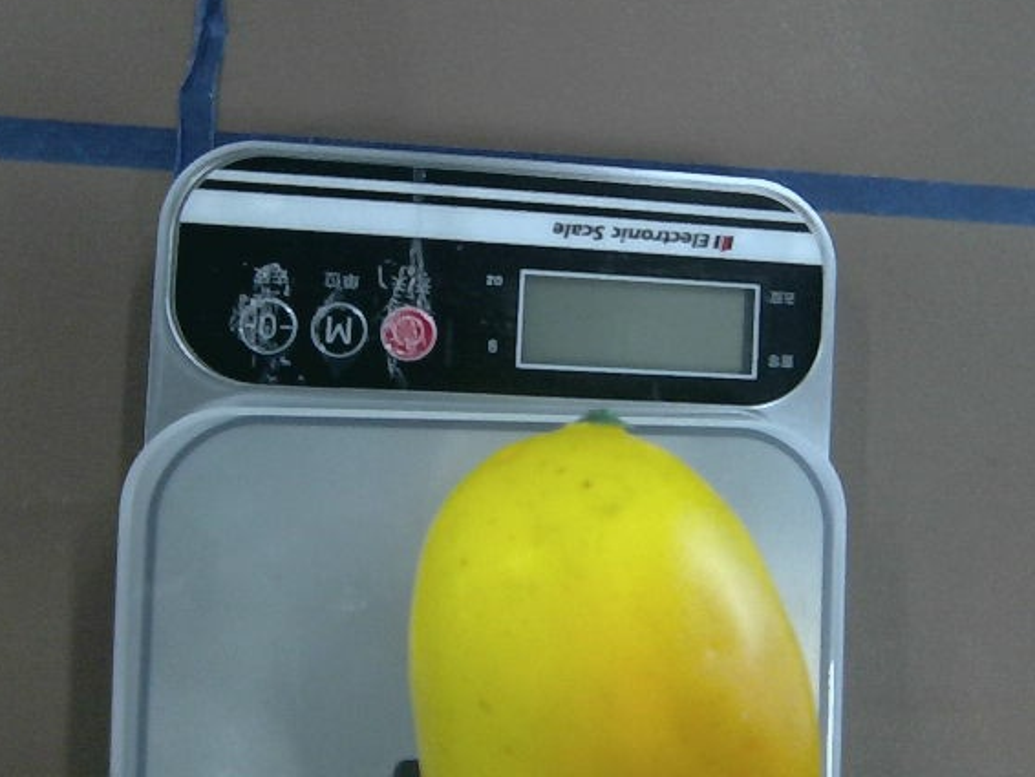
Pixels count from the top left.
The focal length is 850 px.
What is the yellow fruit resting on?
It appears to be resting on the scale's weighing platform.
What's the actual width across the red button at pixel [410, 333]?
11 millimeters
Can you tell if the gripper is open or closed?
No, too little of the gripper is in view to tell whether it's open or closed.
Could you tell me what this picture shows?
A yellow, mango-like fruit sits on a silver electronic scale with a blank display, seen upside down on a brown surface marked with blue tape.
